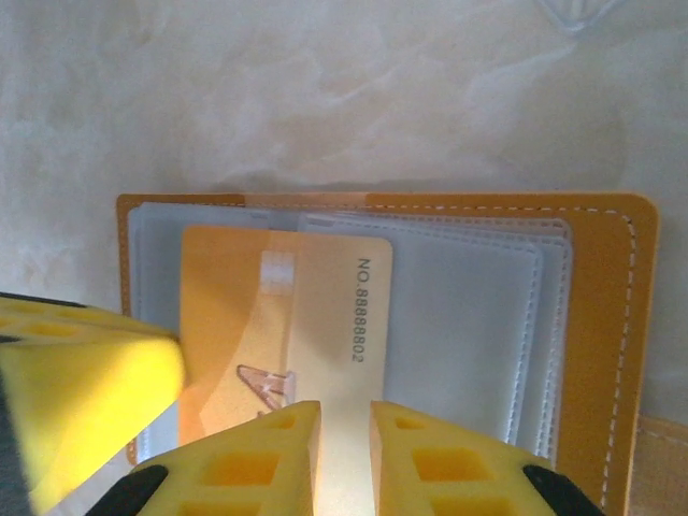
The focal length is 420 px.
The left/right gap between the gripper fingers and the tan-yellow credit card located at (290, 312) measures 0.6 inches to the left.
The range from the camera to the tan-yellow credit card located at (290, 312) is 4.2 inches.
In the wrist camera frame, the gripper points at the tan-yellow credit card located at (290, 312) by going up.
